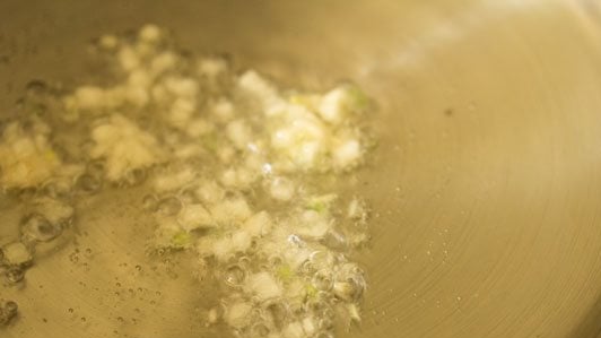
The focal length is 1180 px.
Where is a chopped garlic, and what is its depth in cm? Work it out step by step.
Pixel: (123, 147)
Edges: (92, 132), (159, 162)
Size in pixels = √((159 - 92)² + (162 - 132)²) = 73 px
Actual size ≈ 1.5 cm
Depth = focal length × actual size / size in pixels = 1180 × 1.5 / 73 = 24.2 cm
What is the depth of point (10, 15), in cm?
25.4
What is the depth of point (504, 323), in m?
0.222
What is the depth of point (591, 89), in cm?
25.4
